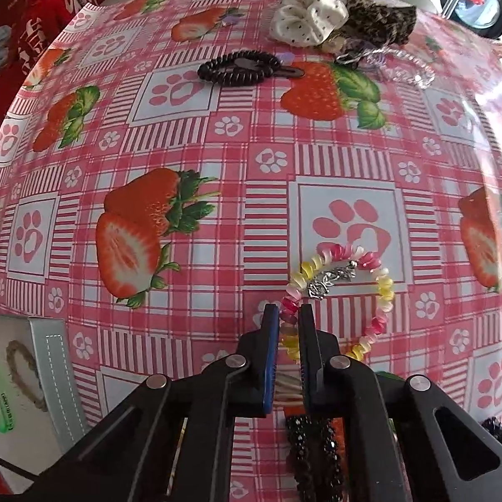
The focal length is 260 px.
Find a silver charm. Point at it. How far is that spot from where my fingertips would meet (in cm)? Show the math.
Where the fingertips would meet: at (288, 313), depth ≈ 13.1 cm
Silver charm: at (319, 285), depth ≈ 14.1 cm
Forward = object depth - fingertip depth = 14.1 - 13.1 = 1.0 cm
Right of the fingertips ≈ 1.7 cm
Down from the fingertips ≈ -1.3 cm
Straight-line distance = √(forward² + right² + down²) = √(1.0² + 1.7² + (-1.3)²) = 2.4 cm
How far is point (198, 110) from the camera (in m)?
0.160
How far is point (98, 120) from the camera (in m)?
0.153
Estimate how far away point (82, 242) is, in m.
0.133
